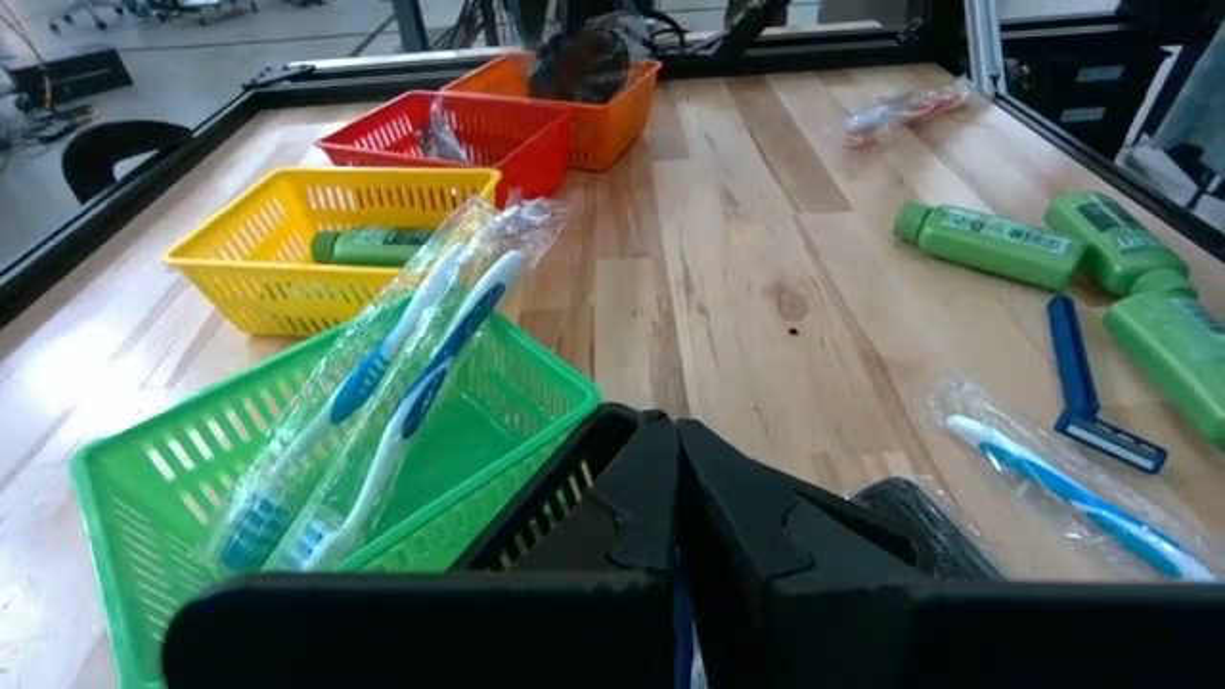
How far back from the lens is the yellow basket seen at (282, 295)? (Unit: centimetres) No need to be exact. Looks like 32 cm.
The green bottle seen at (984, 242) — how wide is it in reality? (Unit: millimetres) My estimate is 30 mm.
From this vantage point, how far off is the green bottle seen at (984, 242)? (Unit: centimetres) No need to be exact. Estimated at 35 cm.
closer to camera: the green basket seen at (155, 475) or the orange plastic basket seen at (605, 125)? That would be the green basket.
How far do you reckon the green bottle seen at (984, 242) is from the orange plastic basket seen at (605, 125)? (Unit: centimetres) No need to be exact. Estimated: 27 cm.
